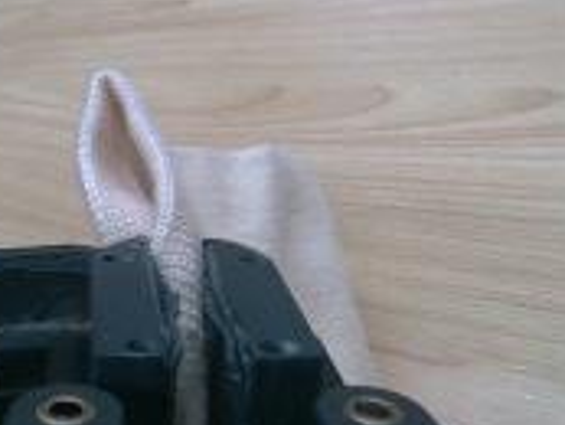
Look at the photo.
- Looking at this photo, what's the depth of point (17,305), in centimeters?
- 19.1 cm
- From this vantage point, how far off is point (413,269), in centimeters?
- 21.1 cm
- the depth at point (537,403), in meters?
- 0.177 m
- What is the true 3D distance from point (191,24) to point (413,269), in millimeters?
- 176 mm
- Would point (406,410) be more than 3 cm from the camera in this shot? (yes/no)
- yes
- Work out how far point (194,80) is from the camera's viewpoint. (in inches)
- 11.8 in
